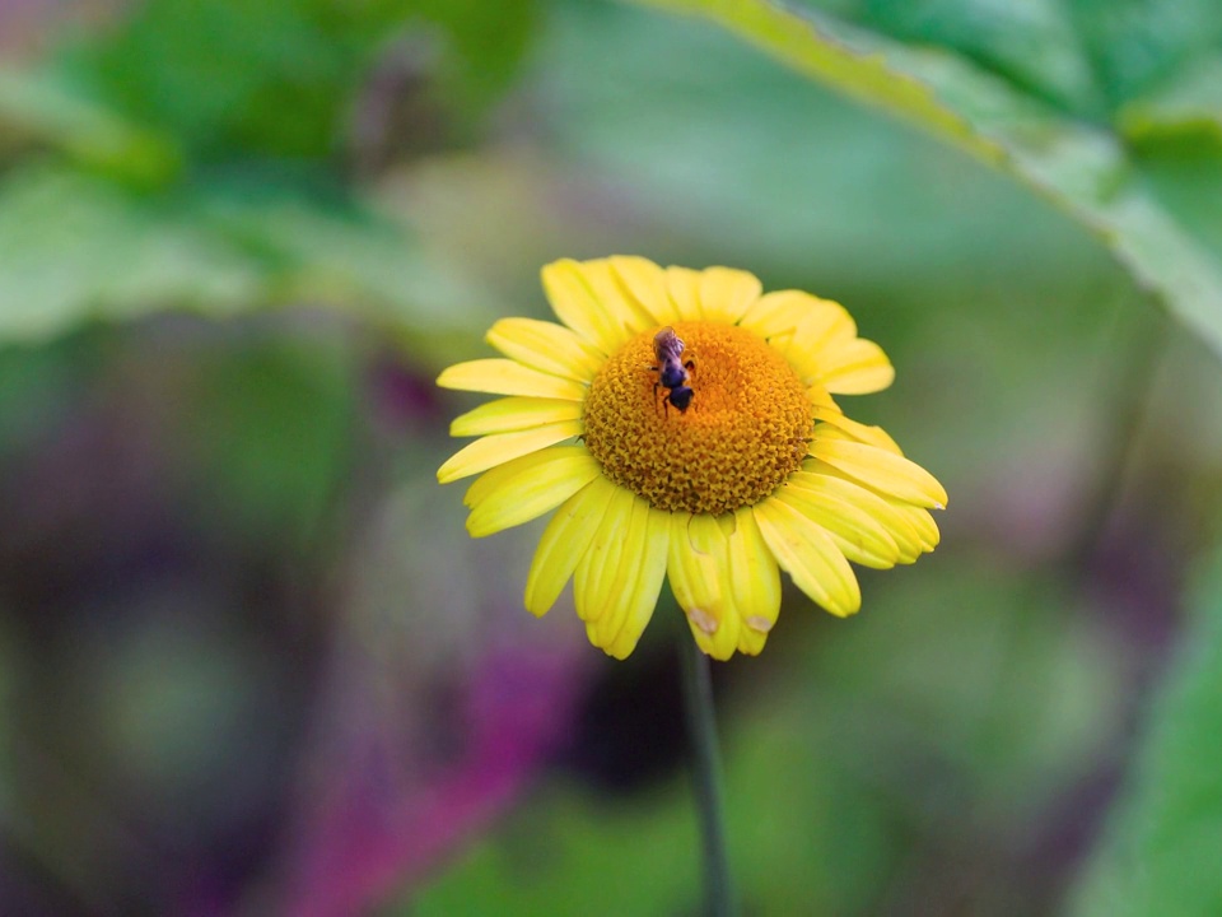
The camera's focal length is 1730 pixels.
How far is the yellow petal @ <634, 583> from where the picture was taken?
11.7cm

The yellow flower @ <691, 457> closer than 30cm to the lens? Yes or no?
Yes

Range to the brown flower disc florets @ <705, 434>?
12.1cm

